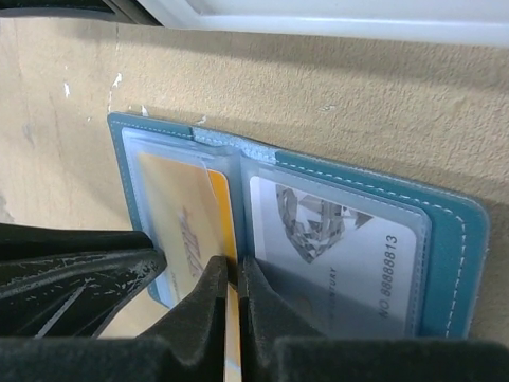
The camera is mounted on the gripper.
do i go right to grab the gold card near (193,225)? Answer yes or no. no
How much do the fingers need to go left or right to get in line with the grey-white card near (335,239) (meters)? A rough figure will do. The lateral shift required before the jaws line up with the grey-white card near (335,239) is 0.03 m to the right.
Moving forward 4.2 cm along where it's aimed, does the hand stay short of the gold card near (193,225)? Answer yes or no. no
